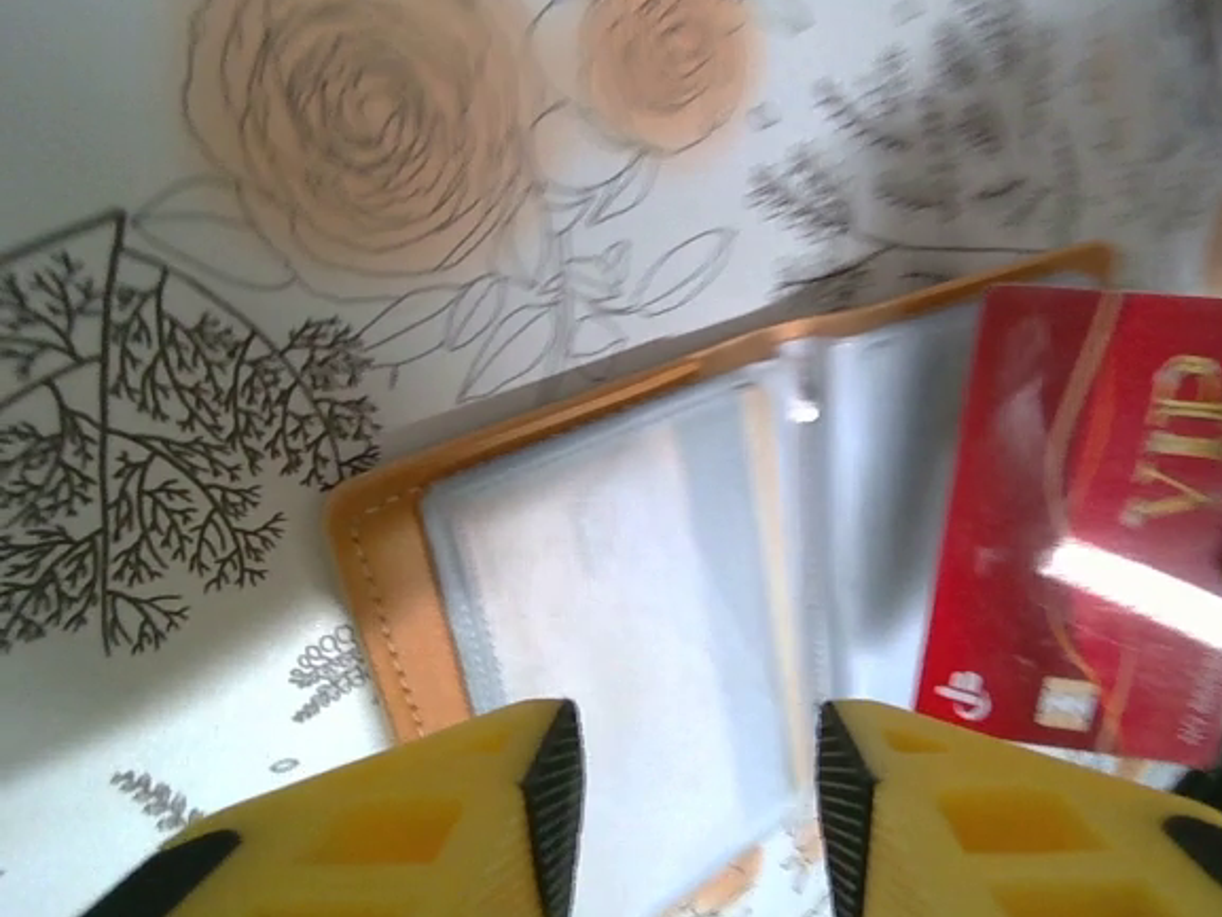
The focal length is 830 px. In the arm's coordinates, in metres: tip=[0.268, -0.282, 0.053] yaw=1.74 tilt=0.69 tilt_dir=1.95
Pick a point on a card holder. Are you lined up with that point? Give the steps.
Card holder: at (619, 549)
Where the gripper would land if lowered vertically: (558, 626)
Gap right in the picture ≈ 0.011 m
Gap up in the picture ≈ 0.009 m
Picture right, in the arm's axes = (cos(yaw), sin(yaw)) = (cos(1.74), sin(1.74)) = (-0.168, 0.986)
Picture up, in the arm's axes = (-sin(yaw), cos(yaw)) = (-0.986, -0.168)
Move = gap right * picture right + gap up * picture up = 0.011 * (-0.168, 0.986) + 0.009 * (-0.986, -0.168) = (-0.011, 0.009) m
Target = tip + move = (0.268, -0.282) + (-0.011, 0.009) = (0.257, -0.273) m
Length of the move = sqrt((-0.011)^2 + 0.009^2) = 0.014 m
Lined up (within 0.02 m)? 0.014 < 0.02, so yes
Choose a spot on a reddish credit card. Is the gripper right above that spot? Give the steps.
Reddish credit card: at (1136, 422)
Where the gripper would land if lowered vertically: (558, 626)
Gap right in the picture ≈ 0.086 m
Gap up in the picture ≈ 0.021 m
Picture right, in the arm's axes = (cos(yaw), sin(yaw)) = (cos(1.74), sin(1.74)) = (-0.168, 0.986)
Picture up, in the arm's axes = (-sin(yaw), cos(yaw)) = (-0.986, -0.168)
Move = gap right * picture right + gap up * picture up = 0.086 * (-0.168, 0.986) + 0.021 * (-0.986, -0.168) = (-0.035, 0.081) m
Target = tip + move = (0.268, -0.282) + (-0.035, 0.081) = (0.233, -0.201) m
Length of the move = sqrt((-0.035)^2 + 0.081^2) = 0.088 m
Lined up (within 0.02 m)? 0.088 >= 0.02, so no
